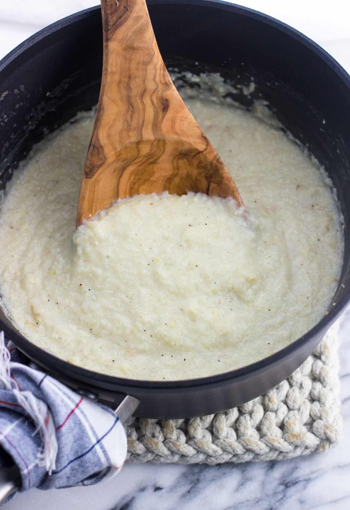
Q: From where this photo was taken, how far away is the knitted trivet at 254,421? Measure in centimeters.
A: 59.8 centimeters from the camera.
